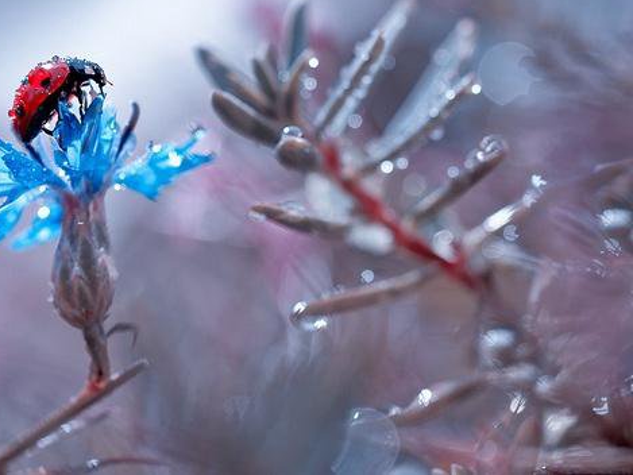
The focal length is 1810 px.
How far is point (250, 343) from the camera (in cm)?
15.6
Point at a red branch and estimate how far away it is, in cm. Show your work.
Location: (394, 221)
Edges: (321, 154), (475, 289)
Span in pixels = sqrt((475 - 321)^2 + (289 - 154)^2) = 205 px
True span: about 1.5 cm
Distance from the camera = focal length * true span / span in pixels = 1810 * 1.5 / 205 = 13.2 cm
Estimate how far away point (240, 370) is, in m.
0.148
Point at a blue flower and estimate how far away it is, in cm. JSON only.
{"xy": [54, 177], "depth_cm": 11.5}
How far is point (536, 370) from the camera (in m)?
0.120
